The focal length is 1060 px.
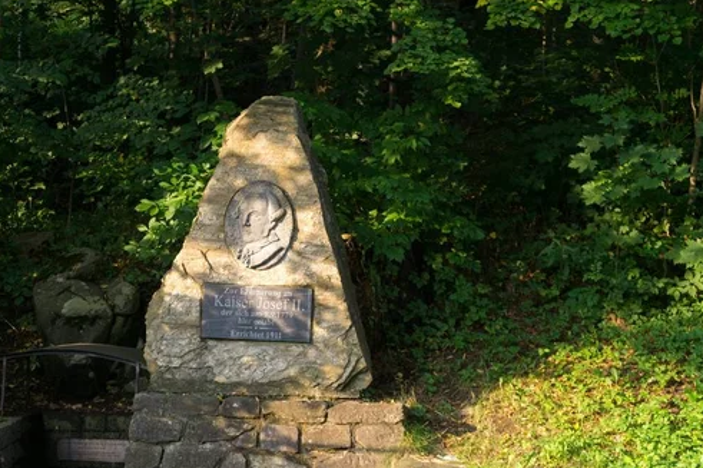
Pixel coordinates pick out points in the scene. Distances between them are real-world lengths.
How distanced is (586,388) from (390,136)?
10.3ft

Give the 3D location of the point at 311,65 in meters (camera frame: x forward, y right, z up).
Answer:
(11.99, -0.45, 1.91)

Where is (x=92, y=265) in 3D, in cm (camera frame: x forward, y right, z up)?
(1283, -315, -38)

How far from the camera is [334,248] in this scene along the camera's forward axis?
28.4 ft

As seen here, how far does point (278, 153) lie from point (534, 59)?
5257mm

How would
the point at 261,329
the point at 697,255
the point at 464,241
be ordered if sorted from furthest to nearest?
the point at 464,241
the point at 697,255
the point at 261,329

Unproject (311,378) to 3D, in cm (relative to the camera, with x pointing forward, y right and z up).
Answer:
(855, -32, -117)

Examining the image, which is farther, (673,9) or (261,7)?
(261,7)

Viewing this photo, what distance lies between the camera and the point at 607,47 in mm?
12007

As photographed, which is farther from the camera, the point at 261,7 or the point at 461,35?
the point at 261,7

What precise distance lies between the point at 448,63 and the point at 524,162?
8.73ft

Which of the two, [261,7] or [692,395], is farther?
[261,7]

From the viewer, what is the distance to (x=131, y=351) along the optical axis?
11144 millimetres

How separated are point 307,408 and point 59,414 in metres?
3.59

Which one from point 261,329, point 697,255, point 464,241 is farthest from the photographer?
point 464,241

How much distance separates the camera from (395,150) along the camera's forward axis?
10.7 m

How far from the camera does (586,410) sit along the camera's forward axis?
9.22m

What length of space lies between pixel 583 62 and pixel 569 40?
73cm

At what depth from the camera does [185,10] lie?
13.6 meters

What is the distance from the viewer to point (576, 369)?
1004cm

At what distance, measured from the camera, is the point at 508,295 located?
12.0 meters

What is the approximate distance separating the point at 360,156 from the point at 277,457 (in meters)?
3.92

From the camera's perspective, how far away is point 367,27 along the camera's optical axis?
444 inches
